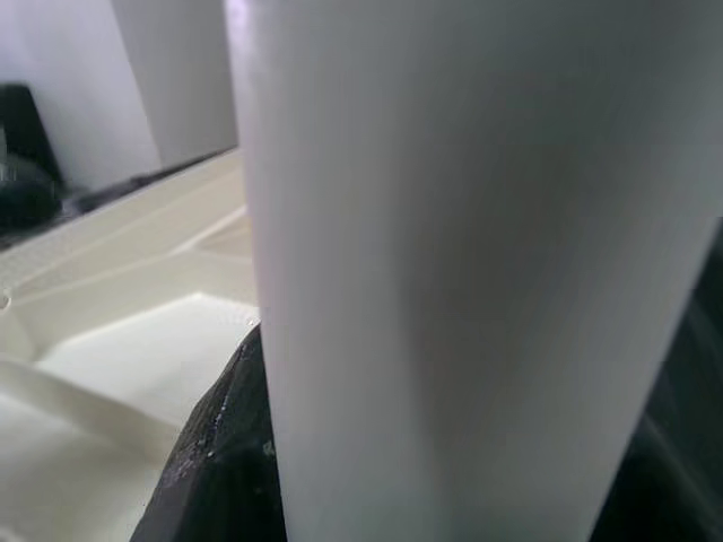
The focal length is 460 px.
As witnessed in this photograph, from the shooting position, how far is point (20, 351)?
25.7 centimetres

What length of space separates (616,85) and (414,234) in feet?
0.084

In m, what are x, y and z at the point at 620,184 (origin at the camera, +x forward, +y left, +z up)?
(0.050, -0.028, 0.009)

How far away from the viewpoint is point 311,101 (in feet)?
0.169

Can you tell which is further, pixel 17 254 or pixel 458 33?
pixel 17 254

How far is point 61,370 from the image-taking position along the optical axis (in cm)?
24.4

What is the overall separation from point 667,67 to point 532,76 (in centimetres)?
1.3

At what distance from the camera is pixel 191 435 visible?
0.062 meters

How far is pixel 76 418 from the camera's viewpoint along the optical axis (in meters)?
0.220

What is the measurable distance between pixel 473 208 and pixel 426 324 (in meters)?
0.015

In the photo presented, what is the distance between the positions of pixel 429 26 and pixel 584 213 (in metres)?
0.026

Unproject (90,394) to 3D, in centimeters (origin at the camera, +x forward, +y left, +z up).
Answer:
(21.8, 12.9, -6.2)

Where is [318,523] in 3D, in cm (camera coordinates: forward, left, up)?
(6.0, 0.6, -3.4)

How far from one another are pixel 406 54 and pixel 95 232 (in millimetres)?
346

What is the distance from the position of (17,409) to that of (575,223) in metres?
0.269

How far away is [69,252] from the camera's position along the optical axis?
0.321 metres

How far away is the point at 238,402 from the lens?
0.063m

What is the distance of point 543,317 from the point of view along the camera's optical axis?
0.055m

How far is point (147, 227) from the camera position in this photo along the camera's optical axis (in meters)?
0.355

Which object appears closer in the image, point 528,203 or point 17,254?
point 528,203

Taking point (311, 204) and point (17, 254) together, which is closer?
point (311, 204)
